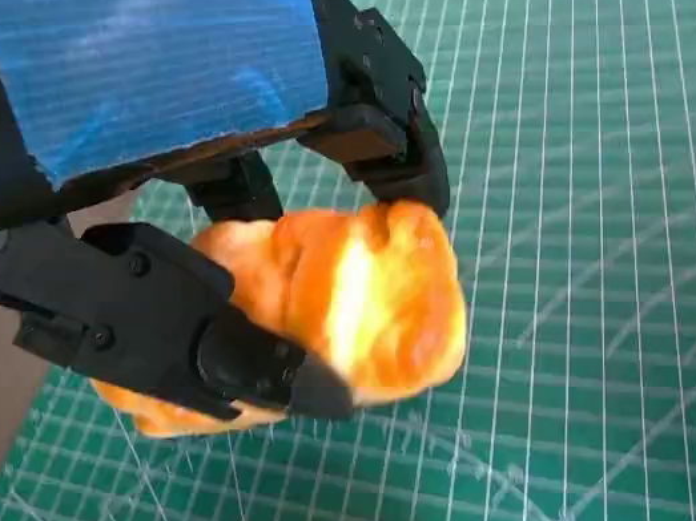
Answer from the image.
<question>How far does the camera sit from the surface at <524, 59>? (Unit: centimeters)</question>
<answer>I'd say 22.9 centimeters.</answer>
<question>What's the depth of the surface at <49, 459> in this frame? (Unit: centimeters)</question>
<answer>About 18.0 centimeters from the camera.</answer>
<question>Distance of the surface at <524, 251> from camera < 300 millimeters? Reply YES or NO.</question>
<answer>YES</answer>
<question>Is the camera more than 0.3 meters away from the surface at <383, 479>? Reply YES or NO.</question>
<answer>NO</answer>
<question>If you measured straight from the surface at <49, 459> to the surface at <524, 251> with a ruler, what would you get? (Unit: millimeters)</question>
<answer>Roughly 181 millimeters.</answer>
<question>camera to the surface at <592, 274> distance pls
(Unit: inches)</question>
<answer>Depth: 6.7 inches.</answer>
